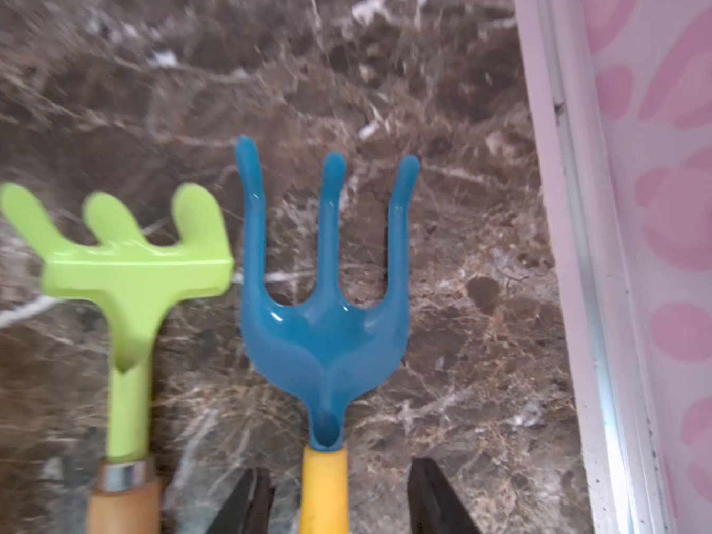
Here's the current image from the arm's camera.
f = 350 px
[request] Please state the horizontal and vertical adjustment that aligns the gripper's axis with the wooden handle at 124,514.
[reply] left 7.6 cm and down 3.2 cm
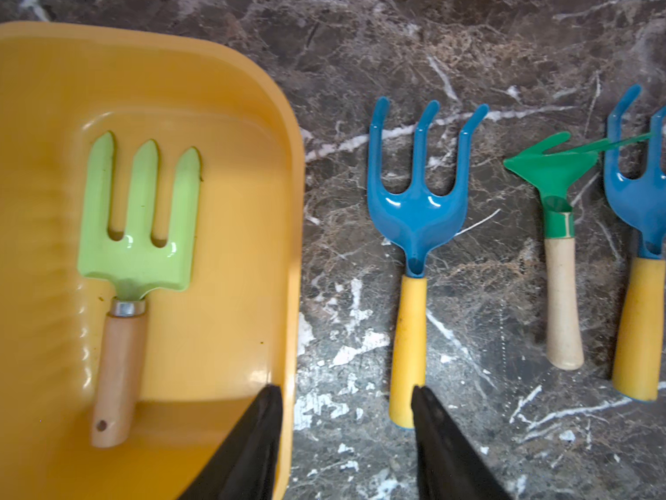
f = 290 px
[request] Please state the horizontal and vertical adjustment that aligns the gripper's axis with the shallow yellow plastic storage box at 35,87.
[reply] left 16.5 cm and up 8.3 cm
